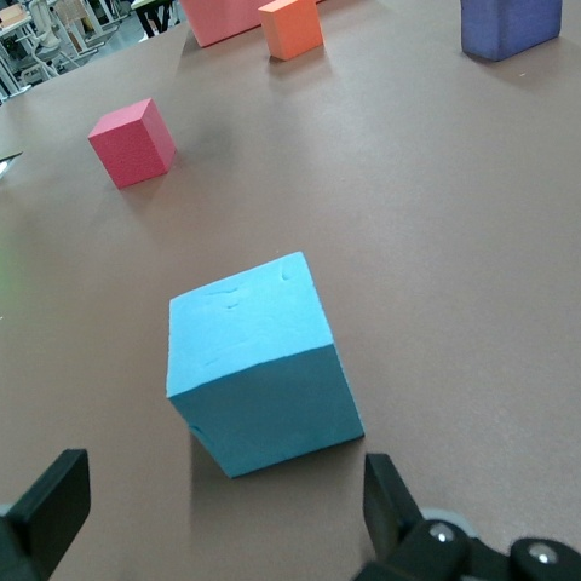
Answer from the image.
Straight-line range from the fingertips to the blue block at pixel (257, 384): 3 cm.
